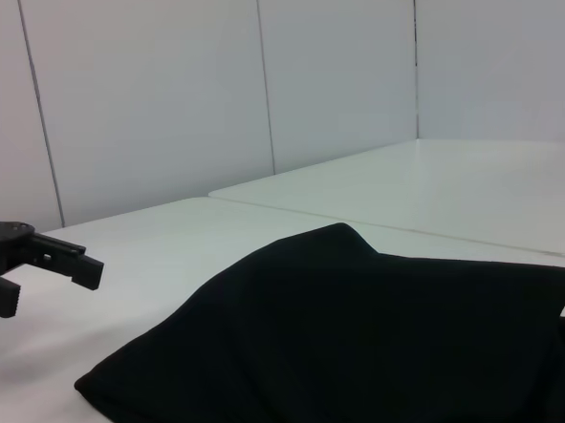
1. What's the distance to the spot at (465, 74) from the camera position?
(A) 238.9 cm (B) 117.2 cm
(B)
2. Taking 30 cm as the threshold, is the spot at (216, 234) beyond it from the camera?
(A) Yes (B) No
(A)
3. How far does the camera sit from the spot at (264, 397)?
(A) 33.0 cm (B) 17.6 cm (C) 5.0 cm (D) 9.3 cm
(A)
